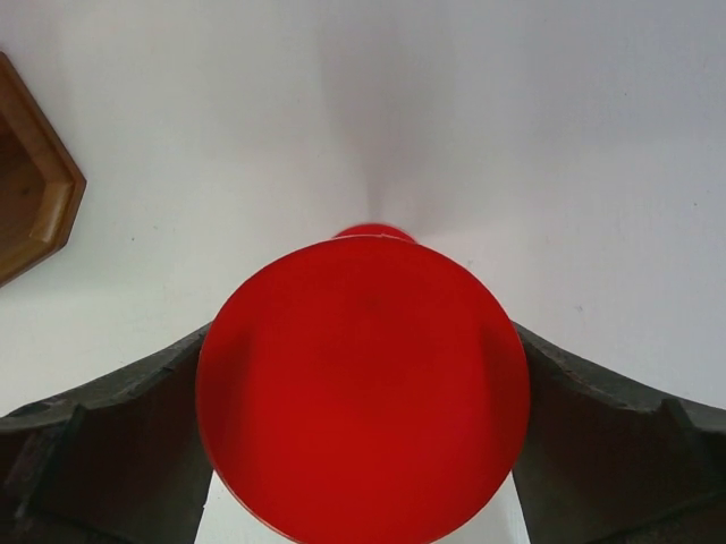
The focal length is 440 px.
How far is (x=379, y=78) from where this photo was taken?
255 millimetres

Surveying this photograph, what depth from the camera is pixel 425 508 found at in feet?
0.35

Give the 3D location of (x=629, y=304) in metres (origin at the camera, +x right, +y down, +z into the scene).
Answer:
(0.158, 0.020, 0.265)

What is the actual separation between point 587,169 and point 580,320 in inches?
3.54

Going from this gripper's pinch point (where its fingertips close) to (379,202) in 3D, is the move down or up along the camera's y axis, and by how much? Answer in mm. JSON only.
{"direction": "up", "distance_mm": 58}

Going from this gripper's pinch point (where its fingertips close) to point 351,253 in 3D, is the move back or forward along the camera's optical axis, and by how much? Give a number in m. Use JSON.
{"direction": "back", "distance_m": 0.046}

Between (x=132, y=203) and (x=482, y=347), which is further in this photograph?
(x=132, y=203)

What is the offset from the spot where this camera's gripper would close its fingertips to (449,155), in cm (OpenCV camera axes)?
(5.1, -8.5, 11.0)

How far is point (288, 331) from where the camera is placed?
10.6 cm

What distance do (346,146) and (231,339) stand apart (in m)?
0.18

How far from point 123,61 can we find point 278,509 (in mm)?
270

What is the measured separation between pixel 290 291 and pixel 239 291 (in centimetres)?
1.2

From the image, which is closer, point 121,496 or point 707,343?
point 121,496

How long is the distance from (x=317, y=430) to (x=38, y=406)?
5.7 cm

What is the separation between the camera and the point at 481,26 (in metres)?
0.25

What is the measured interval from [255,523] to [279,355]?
25.5 centimetres

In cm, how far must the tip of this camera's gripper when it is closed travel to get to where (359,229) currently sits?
12.5

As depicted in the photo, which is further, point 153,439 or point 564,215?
point 564,215

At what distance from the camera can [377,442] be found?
0.350ft

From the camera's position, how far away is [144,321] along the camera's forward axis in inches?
11.24

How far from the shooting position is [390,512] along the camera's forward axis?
106 millimetres

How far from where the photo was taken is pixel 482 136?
257mm

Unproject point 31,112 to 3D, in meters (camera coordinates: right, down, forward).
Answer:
(-0.199, -0.094, 0.260)

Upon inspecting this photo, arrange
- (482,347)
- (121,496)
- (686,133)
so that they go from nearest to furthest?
(121,496) < (482,347) < (686,133)

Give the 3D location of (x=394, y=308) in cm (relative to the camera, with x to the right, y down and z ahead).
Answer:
(0.6, 0.9, 10.4)

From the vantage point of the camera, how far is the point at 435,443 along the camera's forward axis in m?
0.11

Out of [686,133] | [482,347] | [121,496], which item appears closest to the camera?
[121,496]
